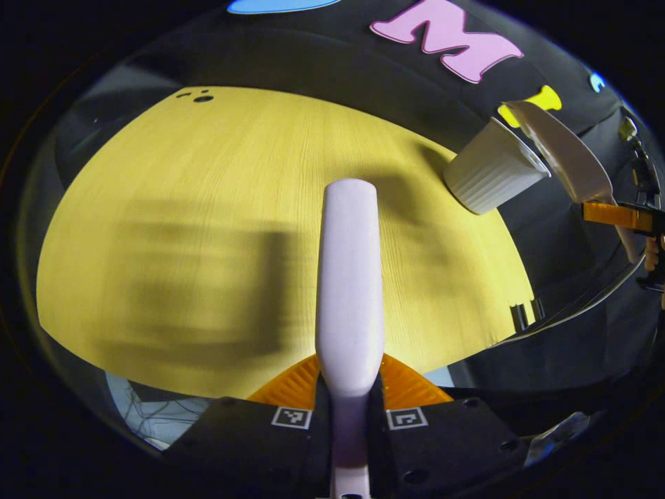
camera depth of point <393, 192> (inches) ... 14
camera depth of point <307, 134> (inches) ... 14
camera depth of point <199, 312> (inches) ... 7
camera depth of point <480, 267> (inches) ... 15
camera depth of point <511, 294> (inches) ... 15
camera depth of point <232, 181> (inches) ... 10
